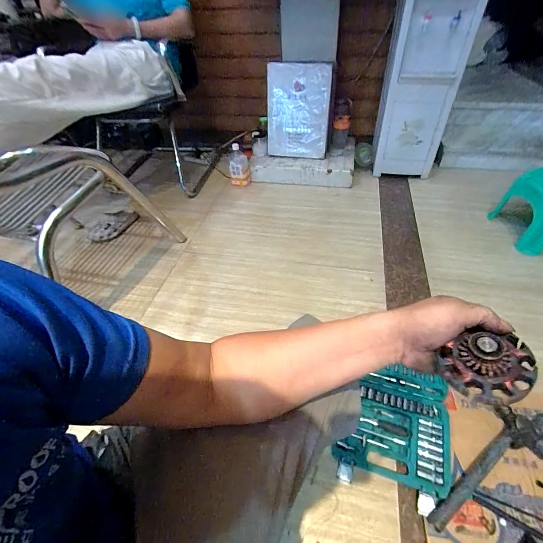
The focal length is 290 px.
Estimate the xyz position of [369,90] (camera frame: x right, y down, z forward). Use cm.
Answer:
(59.6, -110.4, 169.7)

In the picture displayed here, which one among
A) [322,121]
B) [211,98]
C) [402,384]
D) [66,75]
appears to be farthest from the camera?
[211,98]

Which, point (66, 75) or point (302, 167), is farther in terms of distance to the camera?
point (302, 167)

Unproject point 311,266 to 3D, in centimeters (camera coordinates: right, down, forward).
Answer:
(15.8, -2.3, 111.3)

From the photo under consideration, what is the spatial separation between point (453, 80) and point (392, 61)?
0.312 metres

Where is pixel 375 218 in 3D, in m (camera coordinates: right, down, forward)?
(0.474, -0.240, 1.287)

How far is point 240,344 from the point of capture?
0.351 meters

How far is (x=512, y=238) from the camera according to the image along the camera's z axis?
1.151m

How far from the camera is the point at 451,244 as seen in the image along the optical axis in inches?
44.75

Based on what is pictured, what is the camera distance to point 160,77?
3.463 ft

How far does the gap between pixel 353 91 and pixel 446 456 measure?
5.868 feet

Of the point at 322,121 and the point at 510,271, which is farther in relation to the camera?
the point at 322,121

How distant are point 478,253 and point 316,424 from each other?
1.101 m

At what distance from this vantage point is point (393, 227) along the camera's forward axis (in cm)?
124.9

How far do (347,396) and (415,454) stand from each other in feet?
1.320

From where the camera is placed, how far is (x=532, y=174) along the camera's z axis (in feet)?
3.644

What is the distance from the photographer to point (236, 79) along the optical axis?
1.585 m

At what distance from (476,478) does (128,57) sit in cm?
154.1

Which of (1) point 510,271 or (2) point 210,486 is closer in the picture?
(2) point 210,486

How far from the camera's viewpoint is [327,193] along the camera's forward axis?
4.805 ft

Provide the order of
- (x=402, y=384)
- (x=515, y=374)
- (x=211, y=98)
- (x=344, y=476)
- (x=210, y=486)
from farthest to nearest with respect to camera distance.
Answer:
(x=211, y=98)
(x=402, y=384)
(x=344, y=476)
(x=210, y=486)
(x=515, y=374)

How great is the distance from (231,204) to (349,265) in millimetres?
672

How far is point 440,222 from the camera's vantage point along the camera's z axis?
4.186 ft
